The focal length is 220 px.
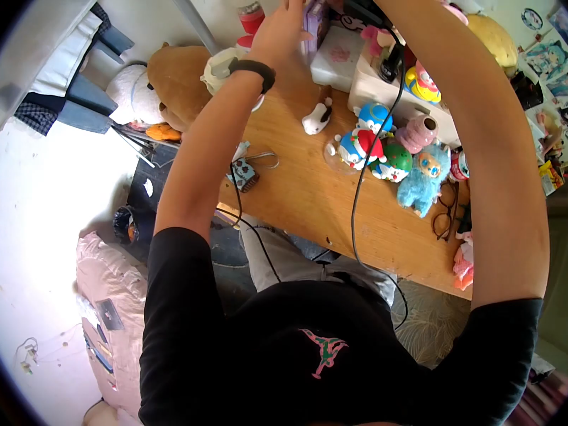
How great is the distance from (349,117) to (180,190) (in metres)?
0.376

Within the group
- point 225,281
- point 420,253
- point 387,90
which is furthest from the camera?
point 225,281

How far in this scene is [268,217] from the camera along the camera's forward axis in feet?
1.539

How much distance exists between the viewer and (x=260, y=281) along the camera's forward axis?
0.639m

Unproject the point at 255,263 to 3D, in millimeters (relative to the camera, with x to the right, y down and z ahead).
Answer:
(-88, 152, 647)

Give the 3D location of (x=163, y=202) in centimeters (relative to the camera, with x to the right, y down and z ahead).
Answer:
(-14.5, -1.2, 23.4)

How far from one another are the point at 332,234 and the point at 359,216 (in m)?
0.067

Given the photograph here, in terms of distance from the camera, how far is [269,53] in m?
0.281

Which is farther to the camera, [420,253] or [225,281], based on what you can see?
[225,281]

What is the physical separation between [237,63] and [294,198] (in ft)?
0.925

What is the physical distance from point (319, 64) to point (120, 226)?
134.3cm

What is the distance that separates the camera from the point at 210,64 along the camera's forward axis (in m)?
0.328

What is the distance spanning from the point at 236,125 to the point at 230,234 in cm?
97.8

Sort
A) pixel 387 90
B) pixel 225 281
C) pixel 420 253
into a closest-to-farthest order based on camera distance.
pixel 387 90 < pixel 420 253 < pixel 225 281

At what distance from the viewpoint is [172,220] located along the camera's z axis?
22.8cm

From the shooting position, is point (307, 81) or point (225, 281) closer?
point (307, 81)

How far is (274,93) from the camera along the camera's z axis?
45.2 cm

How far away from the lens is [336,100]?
428 millimetres

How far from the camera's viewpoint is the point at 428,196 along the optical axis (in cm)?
37.1

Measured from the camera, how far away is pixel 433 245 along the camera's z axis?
40.0 cm

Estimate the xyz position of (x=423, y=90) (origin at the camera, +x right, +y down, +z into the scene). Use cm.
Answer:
(19.9, -17.6, 23.2)

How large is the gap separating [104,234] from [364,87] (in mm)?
1488
